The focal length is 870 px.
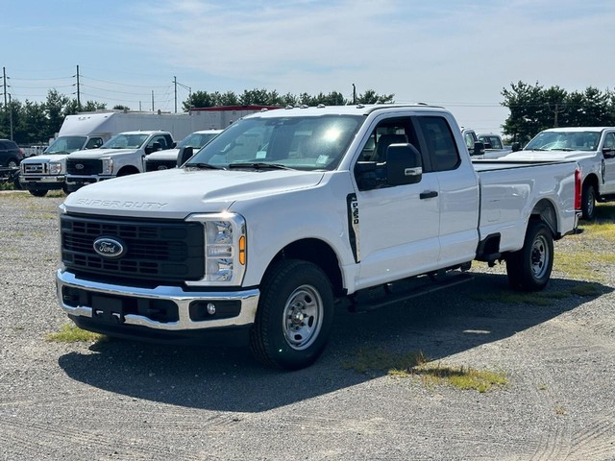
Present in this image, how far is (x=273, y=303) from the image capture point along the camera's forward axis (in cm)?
648

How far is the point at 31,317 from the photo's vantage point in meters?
8.73

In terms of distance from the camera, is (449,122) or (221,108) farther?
(221,108)

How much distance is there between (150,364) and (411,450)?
2.67m

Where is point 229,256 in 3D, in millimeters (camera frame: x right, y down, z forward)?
(-560, 189, 6254)

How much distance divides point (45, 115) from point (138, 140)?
57.3 meters

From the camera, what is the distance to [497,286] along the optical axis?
424 inches

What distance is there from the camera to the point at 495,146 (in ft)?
97.1

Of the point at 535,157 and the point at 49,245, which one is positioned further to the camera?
the point at 535,157

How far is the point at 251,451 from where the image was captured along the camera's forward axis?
5.14m

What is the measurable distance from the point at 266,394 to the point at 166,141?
804 inches

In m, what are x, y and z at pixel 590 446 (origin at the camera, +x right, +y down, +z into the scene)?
(1.71, 1.31, 5.30)

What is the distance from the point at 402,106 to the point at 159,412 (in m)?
4.00

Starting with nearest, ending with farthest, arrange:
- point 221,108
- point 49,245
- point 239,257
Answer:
point 239,257 → point 49,245 → point 221,108

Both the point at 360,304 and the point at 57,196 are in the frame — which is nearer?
the point at 360,304

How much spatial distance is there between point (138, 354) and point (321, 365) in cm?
155

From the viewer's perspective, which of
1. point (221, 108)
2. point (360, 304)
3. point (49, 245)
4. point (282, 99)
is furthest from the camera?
point (282, 99)

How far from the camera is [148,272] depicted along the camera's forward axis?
645cm

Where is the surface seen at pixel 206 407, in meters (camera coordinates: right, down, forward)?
(-0.69, 1.21, 5.95)

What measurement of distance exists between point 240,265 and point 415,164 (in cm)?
206

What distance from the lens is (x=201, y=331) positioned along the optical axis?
6.32 metres

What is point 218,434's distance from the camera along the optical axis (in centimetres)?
541

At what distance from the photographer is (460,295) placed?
1020 cm
